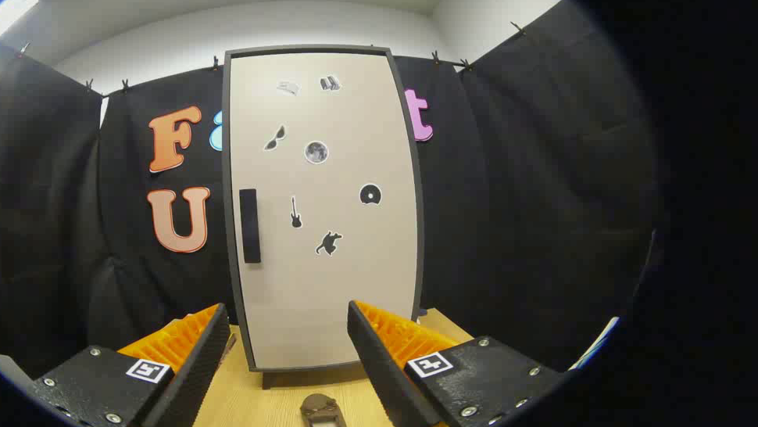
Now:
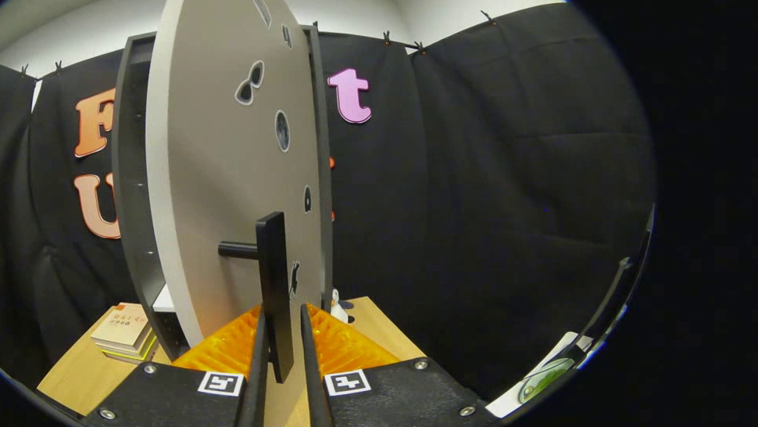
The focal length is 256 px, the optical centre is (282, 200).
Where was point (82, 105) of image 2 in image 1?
[156, 123]
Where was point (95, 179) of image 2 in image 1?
[171, 194]
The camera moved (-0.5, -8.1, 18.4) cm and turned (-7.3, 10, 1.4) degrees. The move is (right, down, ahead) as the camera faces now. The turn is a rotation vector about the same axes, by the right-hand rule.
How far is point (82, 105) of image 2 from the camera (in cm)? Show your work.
In image 1: (156, 123)
Lens distortion: too large to triangulate
Estimated depth ≈ 73.3 cm
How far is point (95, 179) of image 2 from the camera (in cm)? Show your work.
In image 1: (171, 194)
Lens distortion: too large to triangulate
Estimated depth ≈ 76.9 cm
